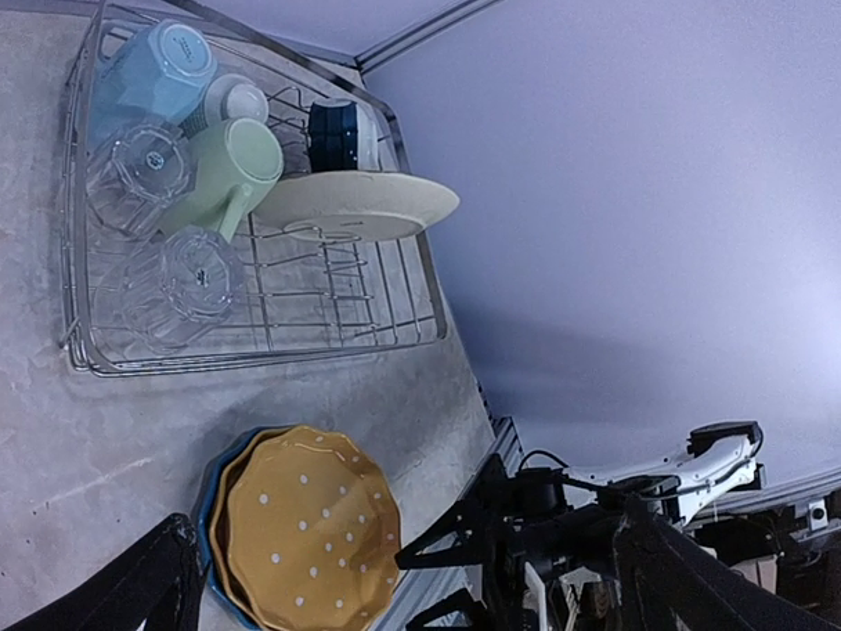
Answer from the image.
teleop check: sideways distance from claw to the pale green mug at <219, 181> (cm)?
13.0cm to the left.
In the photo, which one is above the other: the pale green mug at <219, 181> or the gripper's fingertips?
The pale green mug at <219, 181>.
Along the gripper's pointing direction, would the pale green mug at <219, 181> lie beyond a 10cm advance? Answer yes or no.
Yes.
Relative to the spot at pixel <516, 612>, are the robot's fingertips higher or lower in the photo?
Higher.
